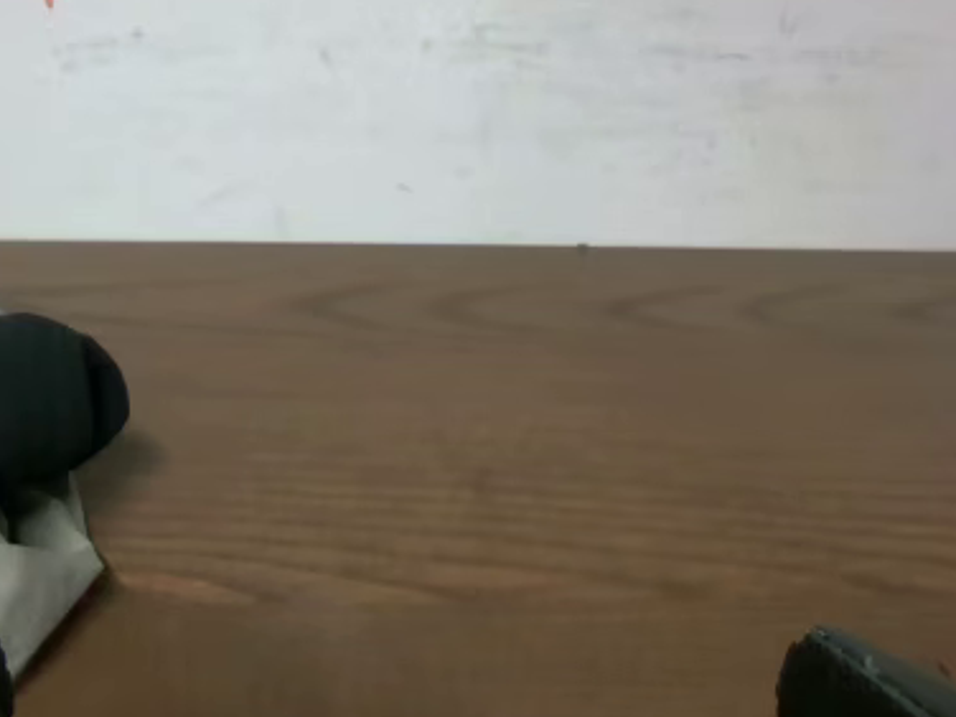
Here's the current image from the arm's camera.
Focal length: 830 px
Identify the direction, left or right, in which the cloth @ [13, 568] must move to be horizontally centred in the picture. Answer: right
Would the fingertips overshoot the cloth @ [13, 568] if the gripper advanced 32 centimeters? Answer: Yes.
